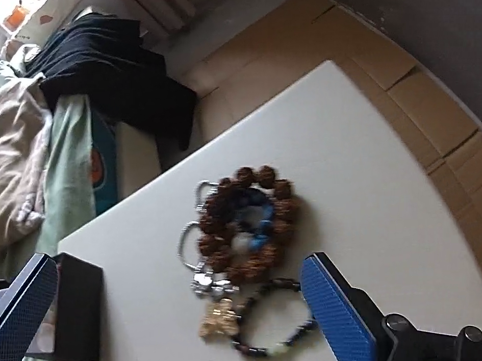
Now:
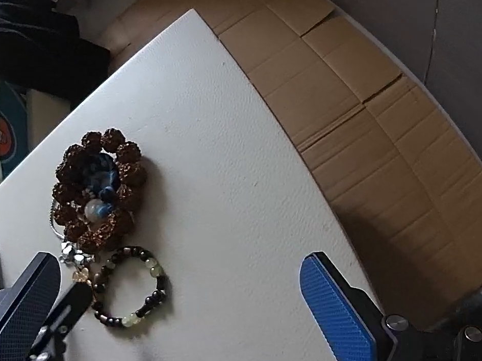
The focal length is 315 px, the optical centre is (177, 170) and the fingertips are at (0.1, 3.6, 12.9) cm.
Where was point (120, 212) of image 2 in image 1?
[277, 246]
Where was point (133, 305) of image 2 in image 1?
[279, 335]
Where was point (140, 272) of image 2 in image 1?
[289, 303]
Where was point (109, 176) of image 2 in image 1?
[264, 211]
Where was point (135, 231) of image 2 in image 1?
[285, 265]
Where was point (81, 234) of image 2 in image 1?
[229, 265]
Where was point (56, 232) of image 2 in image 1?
[186, 262]
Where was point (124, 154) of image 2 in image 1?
[281, 191]
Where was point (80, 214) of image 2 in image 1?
[226, 246]
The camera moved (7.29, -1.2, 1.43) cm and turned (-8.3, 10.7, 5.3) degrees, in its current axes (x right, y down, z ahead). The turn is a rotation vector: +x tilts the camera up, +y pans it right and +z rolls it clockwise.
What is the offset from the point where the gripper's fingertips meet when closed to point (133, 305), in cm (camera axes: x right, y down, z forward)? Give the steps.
Match in image 1: (279, 335)
Lens distortion: too large to triangulate
Depth ≈ 20.4 cm
Right of the camera ≈ -3.0 cm
Down from the camera ≈ 9.5 cm
From the fingertips = (right, down, depth) − fingertips = (-3.0, 9.5, 20.4) − (0.1, 3.6, 12.9) = (-3.1, 5.9, 7.5) cm
Between the fingers? no
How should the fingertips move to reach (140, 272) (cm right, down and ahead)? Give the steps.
Match in image 1: (289, 303)
Lens distortion: too large to triangulate
Depth ≈ 21.1 cm
Right of the camera ≈ -2.6 cm
Down from the camera ≈ 7.1 cm
From the fingertips = (right, down, depth) − fingertips = (-2.6, 7.1, 21.1) − (0.1, 3.6, 12.9) = (-2.7, 3.5, 8.2) cm
Between the fingers? no
